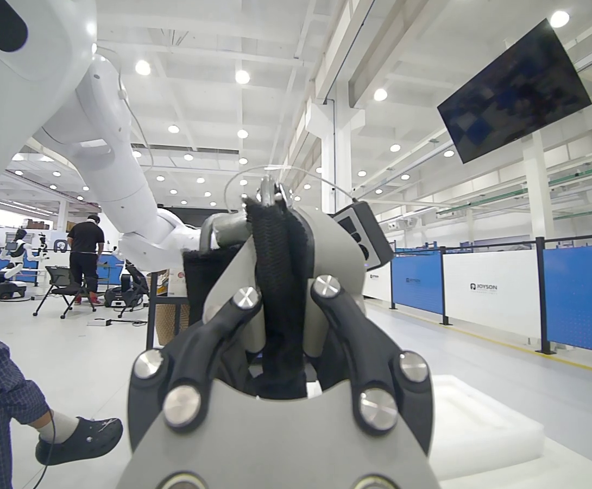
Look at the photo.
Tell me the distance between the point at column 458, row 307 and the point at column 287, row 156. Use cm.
460.6cm
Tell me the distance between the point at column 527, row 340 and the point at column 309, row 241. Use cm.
372.9cm
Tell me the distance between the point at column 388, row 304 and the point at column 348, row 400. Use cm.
555.4cm
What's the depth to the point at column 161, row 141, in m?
Its depth is about 5.685m.
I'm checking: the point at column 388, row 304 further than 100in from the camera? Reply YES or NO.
YES.
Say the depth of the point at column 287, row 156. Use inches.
The camera is 240.5in from the point at column 287, row 156.
